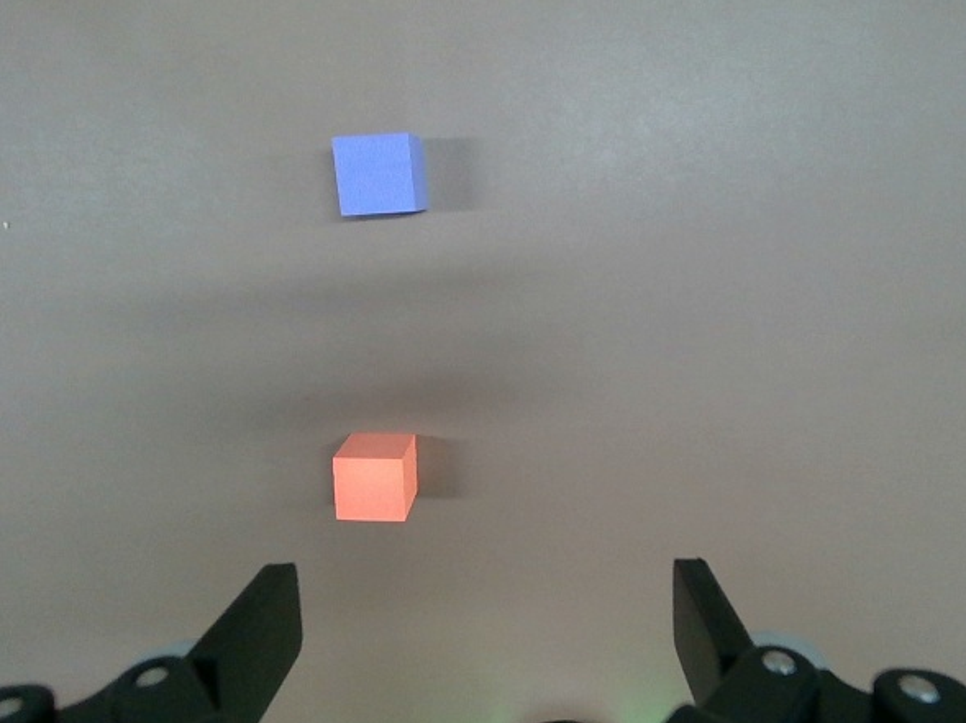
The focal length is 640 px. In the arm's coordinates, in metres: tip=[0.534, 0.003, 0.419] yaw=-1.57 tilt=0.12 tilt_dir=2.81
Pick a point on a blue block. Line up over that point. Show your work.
Blue block: at (381, 169)
Spot straight below the gripper: (530, 301)
Gap right in the image ≈ -0.112 m
Gap up in the image ≈ 0.114 m
Image right, in the arm's axes = (cos(yaw), sin(yaw)) = (cos(-1.57), sin(-1.57)) = (0.001, -1.000)
Image up, in the arm's axes = (-sin(yaw), cos(yaw)) = (1.000, 0.001)
Move = gap right · image right + gap up · image up = -0.112 · (0.001, -1.000) + 0.114 · (1.000, 0.001) = (0.114, 0.112) m
Goal = tip + move = (0.534, 0.003) + (0.114, 0.112) = (0.648, 0.115) m
Distance to move = √(0.114² + 0.112²) = 0.160 m
Lined up already (within 0.02 m)? 0.160 ≥ 0.02, so no
